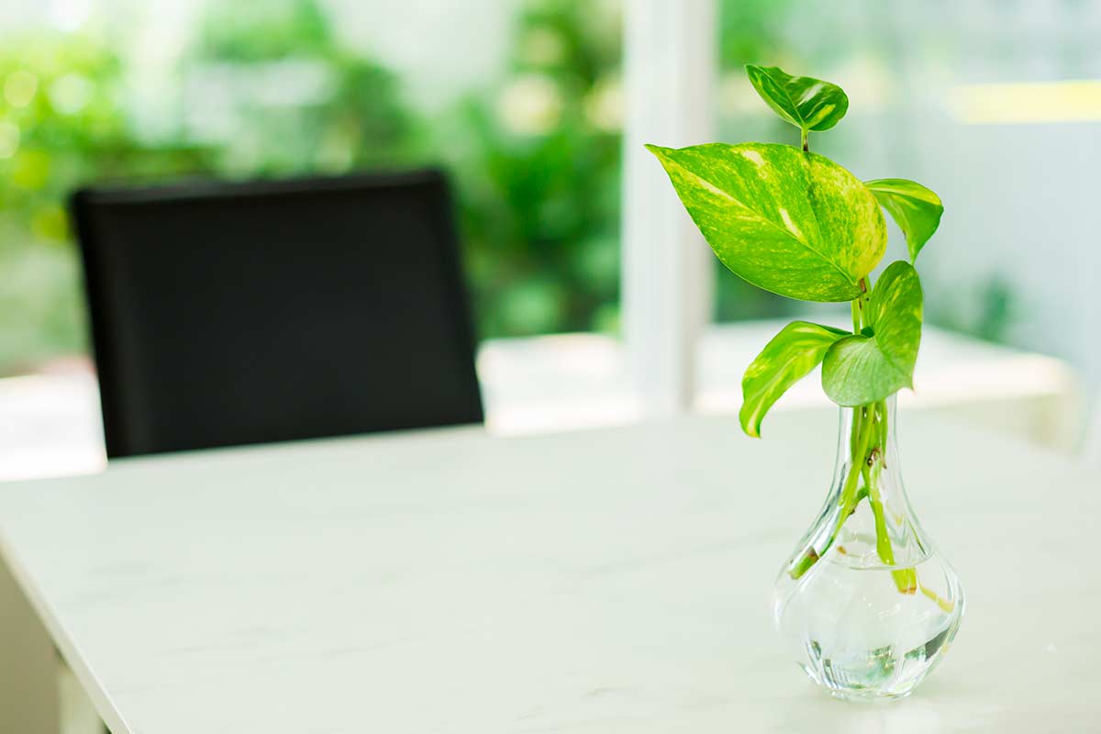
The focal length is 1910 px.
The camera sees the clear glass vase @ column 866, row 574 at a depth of 84.3 cm.
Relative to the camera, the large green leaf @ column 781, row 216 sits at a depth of 80.2 cm.
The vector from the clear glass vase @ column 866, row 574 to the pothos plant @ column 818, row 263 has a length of 14.3 cm.
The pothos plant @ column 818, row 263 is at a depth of 80.6 cm.
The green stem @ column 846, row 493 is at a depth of 84.8 cm.
